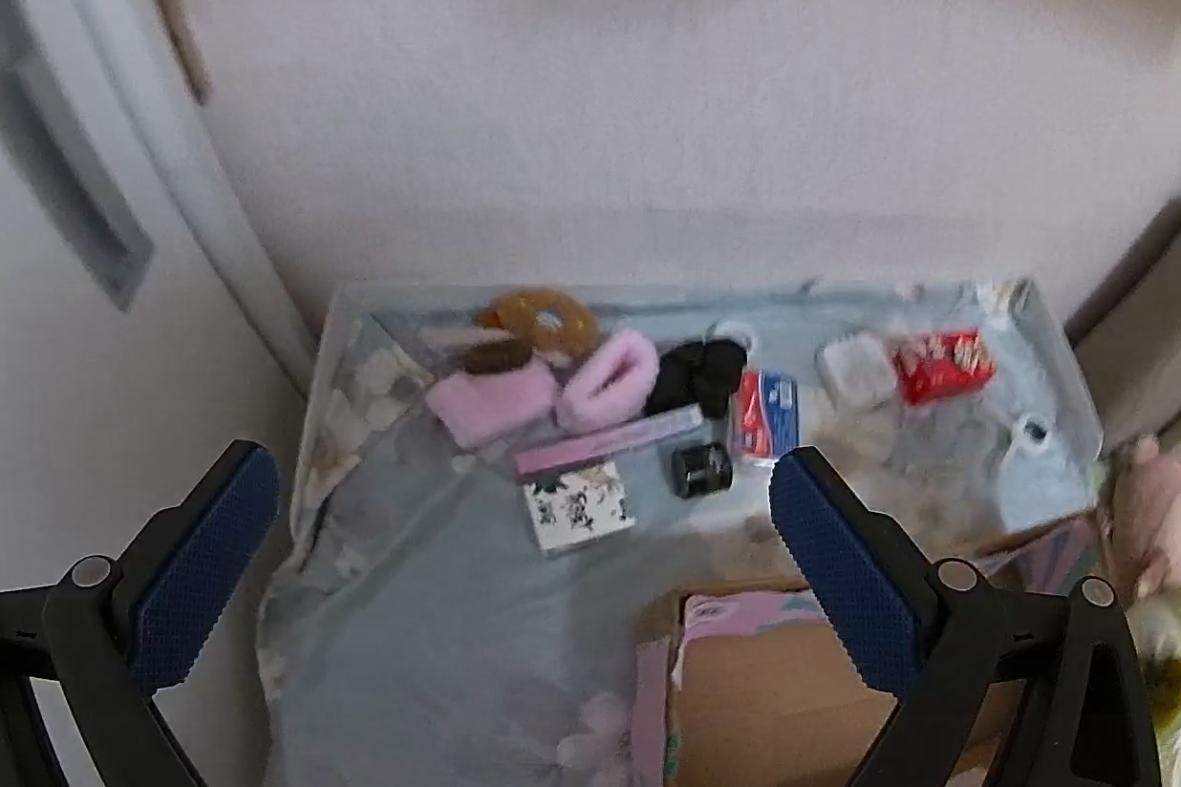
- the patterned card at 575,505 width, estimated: 6.4 cm
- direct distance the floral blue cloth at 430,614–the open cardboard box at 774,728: 22.9 cm
